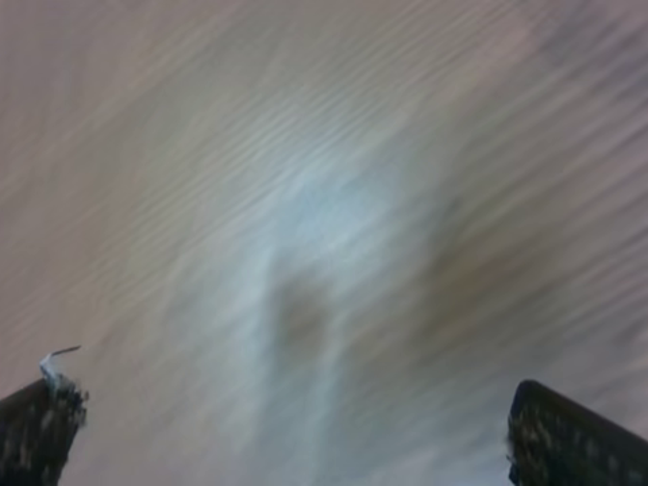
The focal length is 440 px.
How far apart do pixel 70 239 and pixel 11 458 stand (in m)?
0.171

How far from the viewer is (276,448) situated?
201 mm

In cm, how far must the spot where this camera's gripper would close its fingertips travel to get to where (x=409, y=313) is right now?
10.6

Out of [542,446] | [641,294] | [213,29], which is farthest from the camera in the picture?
[213,29]

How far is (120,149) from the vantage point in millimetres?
212

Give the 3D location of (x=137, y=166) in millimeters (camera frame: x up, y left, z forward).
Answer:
(38, 92, 211)

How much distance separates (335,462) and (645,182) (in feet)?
0.571

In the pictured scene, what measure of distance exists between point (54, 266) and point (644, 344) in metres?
0.270

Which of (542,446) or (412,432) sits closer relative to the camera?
(542,446)

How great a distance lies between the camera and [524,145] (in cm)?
18.6

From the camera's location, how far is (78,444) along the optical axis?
8.48 inches

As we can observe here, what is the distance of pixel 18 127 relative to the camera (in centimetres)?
22.1

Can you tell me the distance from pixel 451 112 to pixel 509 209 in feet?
0.157

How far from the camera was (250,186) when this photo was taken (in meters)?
0.203

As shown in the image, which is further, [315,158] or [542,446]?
[315,158]

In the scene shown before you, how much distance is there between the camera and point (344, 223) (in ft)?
0.644

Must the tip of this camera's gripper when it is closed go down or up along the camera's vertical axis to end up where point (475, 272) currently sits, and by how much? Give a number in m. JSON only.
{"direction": "up", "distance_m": 0.022}

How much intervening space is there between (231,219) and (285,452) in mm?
111

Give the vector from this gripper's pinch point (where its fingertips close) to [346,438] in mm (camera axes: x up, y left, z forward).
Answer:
(-53, -15, 101)

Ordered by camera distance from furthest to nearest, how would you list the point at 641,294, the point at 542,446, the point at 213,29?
the point at 213,29 → the point at 641,294 → the point at 542,446

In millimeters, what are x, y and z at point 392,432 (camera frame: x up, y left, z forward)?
(-83, -30, 193)

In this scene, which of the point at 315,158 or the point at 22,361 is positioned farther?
the point at 22,361

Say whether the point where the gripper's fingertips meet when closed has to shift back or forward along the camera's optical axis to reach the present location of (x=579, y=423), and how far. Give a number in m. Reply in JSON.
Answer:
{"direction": "back", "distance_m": 0.018}

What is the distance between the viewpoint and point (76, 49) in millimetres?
216

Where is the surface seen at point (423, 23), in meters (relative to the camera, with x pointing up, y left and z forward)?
(0.096, -0.043, 0.192)

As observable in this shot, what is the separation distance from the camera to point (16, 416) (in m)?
0.071

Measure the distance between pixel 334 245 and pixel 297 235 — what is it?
0.017 meters
